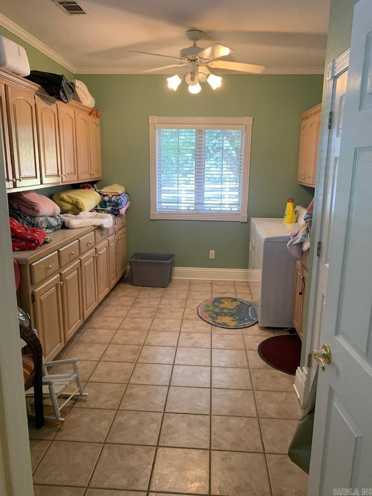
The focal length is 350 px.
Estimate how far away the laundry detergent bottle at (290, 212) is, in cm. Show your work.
Opposite edges: (289, 198), (289, 223)
Actual span ≈ 30.3 cm
Apparent span = 223 − 198 = 25 px
Depth = focal length × actual span ÷ apparent span = 350 × 30.3 ÷ 25 = 424.2 cm
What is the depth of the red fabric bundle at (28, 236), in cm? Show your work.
Opposite edges: (10, 234), (47, 235)
Actual span ≈ 25.5 cm
Apparent span = √((47 − 10)² + (235 − 234)²) = 37 px
Depth = focal length × actual span ÷ apparent span = 350 × 25.5 ÷ 37 = 241.2 cm
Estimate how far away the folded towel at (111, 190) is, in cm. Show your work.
Opposite edges: (101, 194), (124, 186)
Actual span ≈ 30.4 cm
Apparent span = √((124 − 101)² + (194 − 186)²) = 24 px
Depth = focal length × actual span ÷ apparent span = 350 × 30.4 ÷ 24 = 443.3 cm
